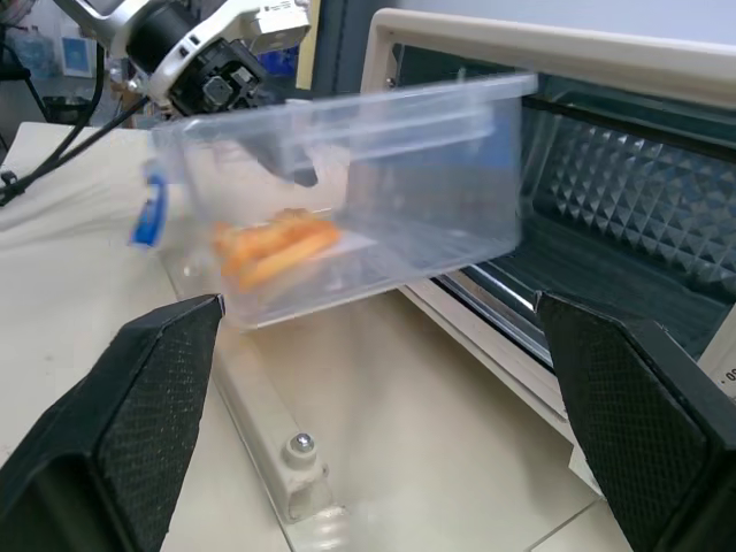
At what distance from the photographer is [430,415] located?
0.268 metres

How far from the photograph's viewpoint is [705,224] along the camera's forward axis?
31.8 centimetres

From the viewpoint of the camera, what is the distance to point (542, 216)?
0.431 metres

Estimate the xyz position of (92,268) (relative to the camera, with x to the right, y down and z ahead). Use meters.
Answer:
(-0.216, -0.006, 0.361)

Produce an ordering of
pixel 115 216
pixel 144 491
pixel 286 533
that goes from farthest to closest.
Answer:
pixel 115 216, pixel 286 533, pixel 144 491

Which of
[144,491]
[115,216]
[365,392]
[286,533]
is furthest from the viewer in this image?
[115,216]

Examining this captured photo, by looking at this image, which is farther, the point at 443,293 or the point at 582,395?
the point at 443,293

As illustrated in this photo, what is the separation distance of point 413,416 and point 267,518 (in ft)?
0.331

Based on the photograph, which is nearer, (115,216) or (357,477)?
(357,477)

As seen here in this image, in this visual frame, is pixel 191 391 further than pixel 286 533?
No

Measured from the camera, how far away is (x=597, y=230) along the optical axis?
0.392 meters

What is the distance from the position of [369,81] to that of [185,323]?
0.931 feet

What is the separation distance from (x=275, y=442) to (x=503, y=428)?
13.1cm

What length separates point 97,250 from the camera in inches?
15.10

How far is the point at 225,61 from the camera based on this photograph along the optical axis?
26.0cm

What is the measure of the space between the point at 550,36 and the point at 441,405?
8.08 inches

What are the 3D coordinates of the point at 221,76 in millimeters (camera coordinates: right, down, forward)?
(-81, -116, 262)

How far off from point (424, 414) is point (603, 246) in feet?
0.769

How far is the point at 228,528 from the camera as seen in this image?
0.195m

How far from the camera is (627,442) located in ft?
0.227

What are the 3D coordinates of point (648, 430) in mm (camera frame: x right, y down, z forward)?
(41, 22, 65)

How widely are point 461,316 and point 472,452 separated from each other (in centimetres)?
8.0

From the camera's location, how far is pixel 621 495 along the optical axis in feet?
0.231
